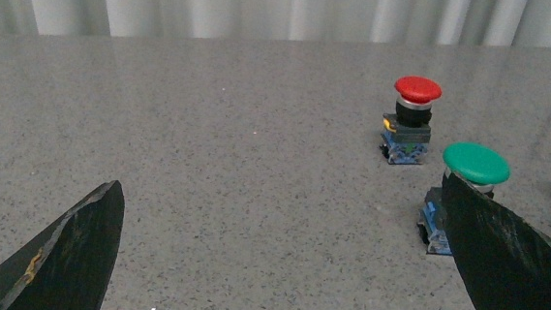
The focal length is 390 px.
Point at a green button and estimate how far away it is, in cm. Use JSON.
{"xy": [475, 162], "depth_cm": 24.7}
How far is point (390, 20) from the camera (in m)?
0.64
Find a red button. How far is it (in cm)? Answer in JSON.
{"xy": [416, 90], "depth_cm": 32.6}
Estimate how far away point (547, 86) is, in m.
0.51
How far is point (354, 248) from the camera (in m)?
0.28
